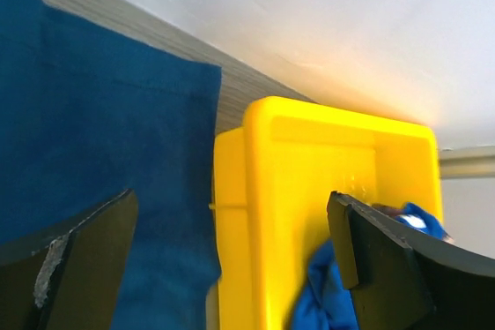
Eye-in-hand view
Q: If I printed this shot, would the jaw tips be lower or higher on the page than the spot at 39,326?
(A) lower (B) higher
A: (B) higher
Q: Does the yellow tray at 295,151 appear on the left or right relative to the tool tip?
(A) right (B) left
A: (A) right
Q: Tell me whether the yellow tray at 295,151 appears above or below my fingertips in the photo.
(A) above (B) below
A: (A) above
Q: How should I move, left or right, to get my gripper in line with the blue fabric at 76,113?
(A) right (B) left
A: (B) left
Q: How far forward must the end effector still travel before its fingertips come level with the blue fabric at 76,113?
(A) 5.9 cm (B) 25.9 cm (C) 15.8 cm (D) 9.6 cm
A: (A) 5.9 cm
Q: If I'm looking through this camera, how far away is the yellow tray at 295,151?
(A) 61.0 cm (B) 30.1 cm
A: (B) 30.1 cm
